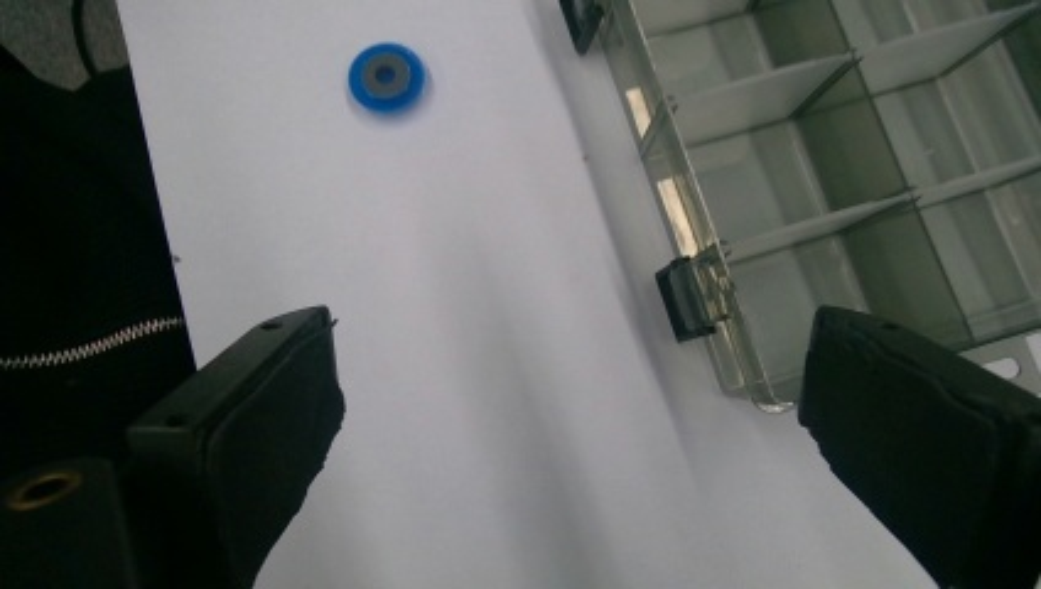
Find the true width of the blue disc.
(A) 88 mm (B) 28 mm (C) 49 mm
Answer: B
